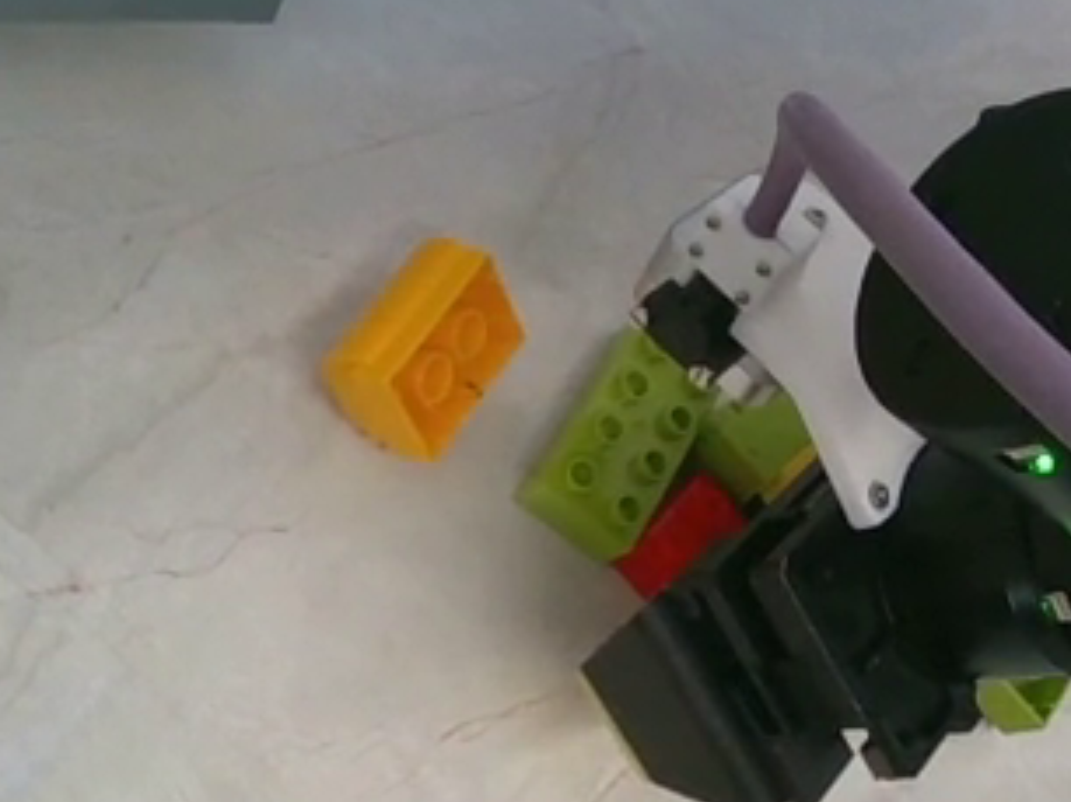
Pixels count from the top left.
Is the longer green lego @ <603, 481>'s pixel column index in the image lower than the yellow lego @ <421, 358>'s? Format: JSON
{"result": "no"}

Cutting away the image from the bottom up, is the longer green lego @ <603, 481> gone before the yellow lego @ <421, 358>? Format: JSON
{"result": "yes"}

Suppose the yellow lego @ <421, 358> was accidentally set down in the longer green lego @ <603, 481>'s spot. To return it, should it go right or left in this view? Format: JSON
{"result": "left"}

